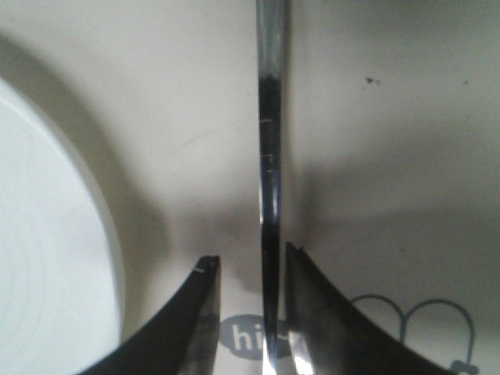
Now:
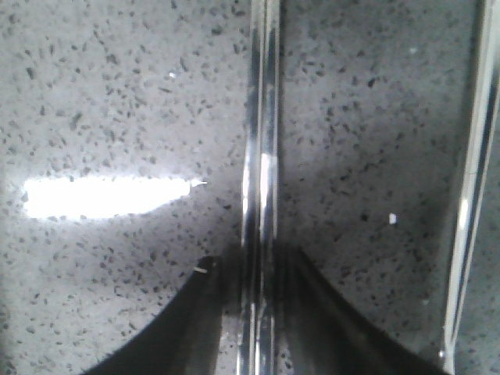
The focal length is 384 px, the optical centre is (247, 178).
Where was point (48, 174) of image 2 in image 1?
out of view
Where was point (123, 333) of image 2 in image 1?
out of view
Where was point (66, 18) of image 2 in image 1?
out of view
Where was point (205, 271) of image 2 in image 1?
on the gripper
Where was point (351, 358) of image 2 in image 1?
on the gripper
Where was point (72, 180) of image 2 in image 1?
out of view
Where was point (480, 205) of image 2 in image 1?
out of view
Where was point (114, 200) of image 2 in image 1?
out of view
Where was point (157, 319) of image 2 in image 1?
on the gripper
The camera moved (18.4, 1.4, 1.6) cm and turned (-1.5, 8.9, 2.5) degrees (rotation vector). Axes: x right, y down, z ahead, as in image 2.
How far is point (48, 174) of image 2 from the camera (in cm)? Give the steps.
Same point in image 1: out of view, so can't triangulate
Estimated depth ≈ 12.1 cm
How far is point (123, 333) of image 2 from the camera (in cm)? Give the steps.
Same point in image 1: out of view, so can't triangulate
Estimated depth ≈ 13.1 cm
